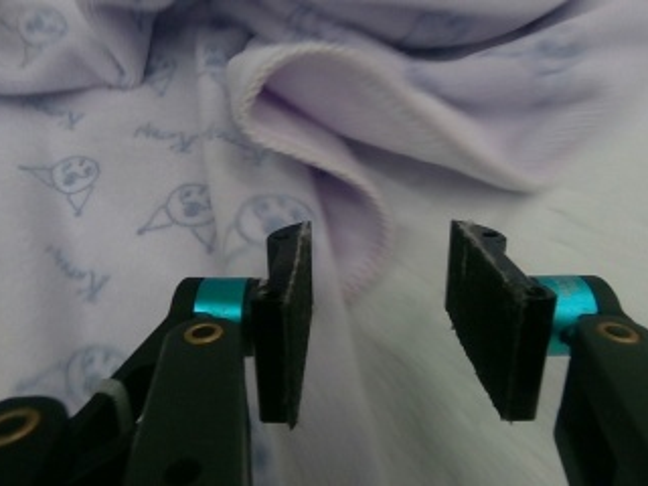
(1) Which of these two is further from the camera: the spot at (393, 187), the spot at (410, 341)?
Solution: The spot at (393, 187)
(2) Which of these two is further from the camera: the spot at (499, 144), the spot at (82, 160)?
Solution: The spot at (82, 160)
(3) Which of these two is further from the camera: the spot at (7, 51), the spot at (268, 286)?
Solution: The spot at (7, 51)
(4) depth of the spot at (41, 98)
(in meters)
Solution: Approx. 0.175 m
